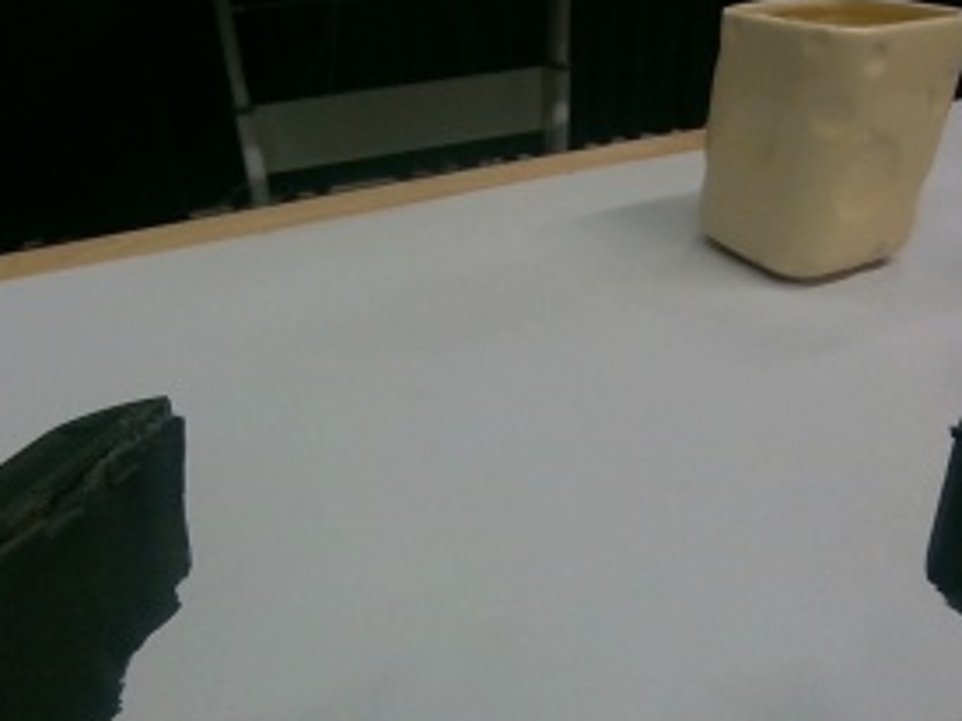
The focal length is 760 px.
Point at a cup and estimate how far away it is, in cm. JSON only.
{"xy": [837, 61], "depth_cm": 29.9}
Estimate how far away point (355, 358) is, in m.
0.317
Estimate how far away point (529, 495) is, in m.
0.243
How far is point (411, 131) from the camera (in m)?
1.786
